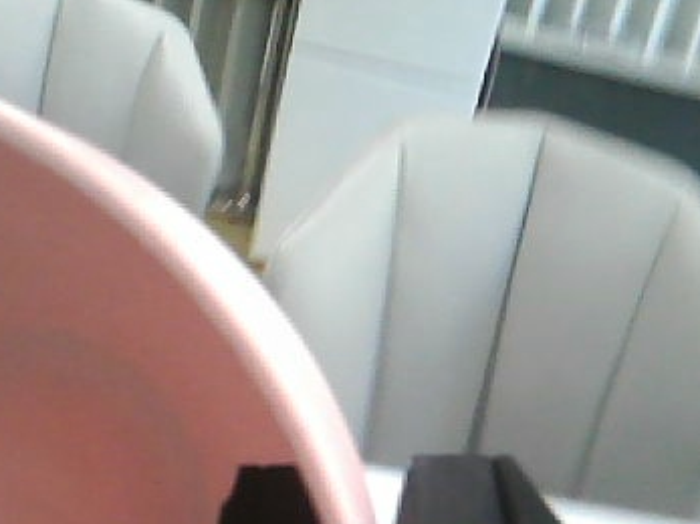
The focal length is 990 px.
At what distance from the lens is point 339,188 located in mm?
994

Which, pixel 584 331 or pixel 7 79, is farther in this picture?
pixel 7 79

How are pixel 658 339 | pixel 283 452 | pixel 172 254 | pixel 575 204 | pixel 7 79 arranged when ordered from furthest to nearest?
pixel 7 79, pixel 575 204, pixel 658 339, pixel 283 452, pixel 172 254

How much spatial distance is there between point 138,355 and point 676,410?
87.6 centimetres

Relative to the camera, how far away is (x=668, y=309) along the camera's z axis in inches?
37.76

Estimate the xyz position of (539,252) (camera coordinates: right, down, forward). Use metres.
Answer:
(0.197, -0.009, 1.030)

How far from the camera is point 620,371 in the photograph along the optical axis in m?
0.99

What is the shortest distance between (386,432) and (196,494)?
910 millimetres

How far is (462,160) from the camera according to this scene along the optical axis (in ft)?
3.40

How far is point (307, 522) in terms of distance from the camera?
0.323ft

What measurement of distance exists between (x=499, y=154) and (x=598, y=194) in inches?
4.34

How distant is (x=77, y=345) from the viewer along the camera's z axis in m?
0.14

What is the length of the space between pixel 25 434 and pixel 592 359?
35.54 inches

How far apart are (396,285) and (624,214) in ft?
0.79

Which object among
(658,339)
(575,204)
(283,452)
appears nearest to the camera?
(283,452)

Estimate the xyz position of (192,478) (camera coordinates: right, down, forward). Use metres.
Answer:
(-0.023, 0.032, 0.146)

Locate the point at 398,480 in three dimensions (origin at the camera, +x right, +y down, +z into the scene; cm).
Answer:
(2.8, 12.9, 58.3)

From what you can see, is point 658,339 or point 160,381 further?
point 658,339

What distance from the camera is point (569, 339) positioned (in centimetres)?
101.2

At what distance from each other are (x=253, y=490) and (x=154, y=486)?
0.164 feet

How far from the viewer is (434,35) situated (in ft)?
9.59

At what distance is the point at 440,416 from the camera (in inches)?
41.26

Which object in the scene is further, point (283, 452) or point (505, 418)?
point (505, 418)
